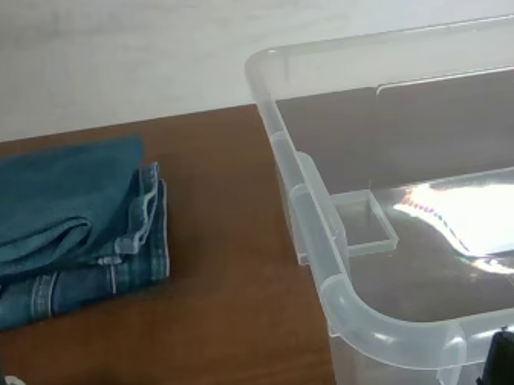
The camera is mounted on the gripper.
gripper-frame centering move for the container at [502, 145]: right 8.5 inches; down 3.2 inches
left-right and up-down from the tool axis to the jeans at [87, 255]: left 4.2 inches; down 4.6 inches
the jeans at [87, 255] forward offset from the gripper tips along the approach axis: 8.2 inches
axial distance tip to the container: 12.7 inches
